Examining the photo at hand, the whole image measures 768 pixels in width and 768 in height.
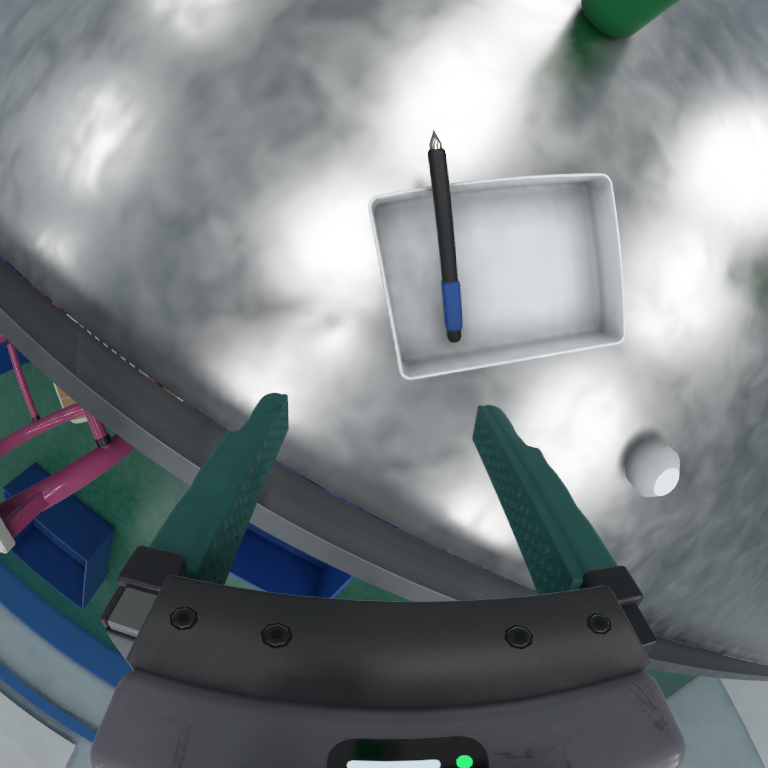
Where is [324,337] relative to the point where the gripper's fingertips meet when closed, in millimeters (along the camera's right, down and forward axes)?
(-58, -60, 214)

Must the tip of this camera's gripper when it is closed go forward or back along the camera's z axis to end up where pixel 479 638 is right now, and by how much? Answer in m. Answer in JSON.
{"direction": "back", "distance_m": 0.118}

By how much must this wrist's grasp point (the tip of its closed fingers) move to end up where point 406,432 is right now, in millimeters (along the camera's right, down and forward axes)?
(25, 37, 247)

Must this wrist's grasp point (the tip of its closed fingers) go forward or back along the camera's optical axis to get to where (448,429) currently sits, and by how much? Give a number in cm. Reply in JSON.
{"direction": "forward", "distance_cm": 24.5}

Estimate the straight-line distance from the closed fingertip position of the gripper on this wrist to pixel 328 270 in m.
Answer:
0.233

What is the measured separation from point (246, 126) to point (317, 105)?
0.073 m

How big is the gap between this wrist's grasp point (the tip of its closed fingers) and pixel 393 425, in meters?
0.246

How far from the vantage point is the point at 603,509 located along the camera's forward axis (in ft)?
1.474

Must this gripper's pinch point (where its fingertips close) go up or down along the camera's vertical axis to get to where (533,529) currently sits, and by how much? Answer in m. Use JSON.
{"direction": "down", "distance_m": 0.025}

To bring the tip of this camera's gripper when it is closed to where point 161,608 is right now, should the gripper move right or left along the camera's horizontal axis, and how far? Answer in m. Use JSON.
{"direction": "left", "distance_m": 0.035}

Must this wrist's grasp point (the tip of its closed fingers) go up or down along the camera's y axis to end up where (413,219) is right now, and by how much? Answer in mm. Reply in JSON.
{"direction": "up", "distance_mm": 166}

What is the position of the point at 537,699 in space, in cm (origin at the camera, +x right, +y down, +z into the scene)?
(2.1, 4.3, 3.9)

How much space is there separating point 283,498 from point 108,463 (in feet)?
1.499

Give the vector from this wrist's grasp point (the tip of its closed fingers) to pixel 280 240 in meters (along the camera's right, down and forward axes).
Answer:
(-0.099, -0.152, 0.182)

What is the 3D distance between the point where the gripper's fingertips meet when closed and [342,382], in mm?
234

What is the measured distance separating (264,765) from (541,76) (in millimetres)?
466

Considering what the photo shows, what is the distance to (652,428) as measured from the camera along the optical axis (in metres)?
0.408

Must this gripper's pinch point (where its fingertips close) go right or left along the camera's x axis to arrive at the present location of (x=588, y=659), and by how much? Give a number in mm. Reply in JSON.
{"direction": "right", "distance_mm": 32}

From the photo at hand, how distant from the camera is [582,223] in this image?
0.332m

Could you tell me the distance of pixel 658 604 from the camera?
1.749 ft
